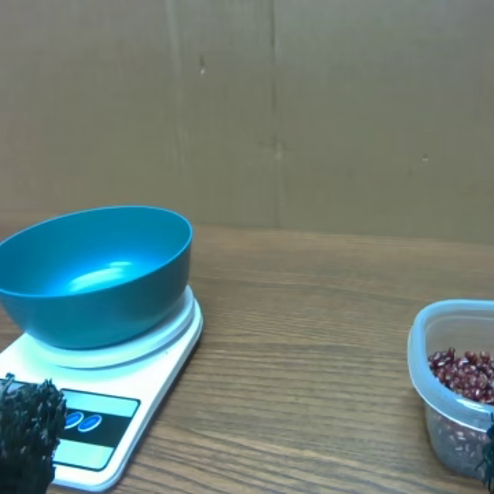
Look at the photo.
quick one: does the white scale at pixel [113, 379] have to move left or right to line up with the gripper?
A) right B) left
A)
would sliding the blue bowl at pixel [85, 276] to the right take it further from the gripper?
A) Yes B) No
B)
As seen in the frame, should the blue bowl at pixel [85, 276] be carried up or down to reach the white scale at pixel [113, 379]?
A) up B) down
B)
